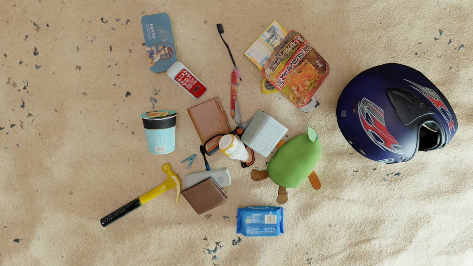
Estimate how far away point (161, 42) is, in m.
0.996
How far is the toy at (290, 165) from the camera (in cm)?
106.5
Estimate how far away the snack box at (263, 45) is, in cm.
104.1
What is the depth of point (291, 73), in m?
0.967
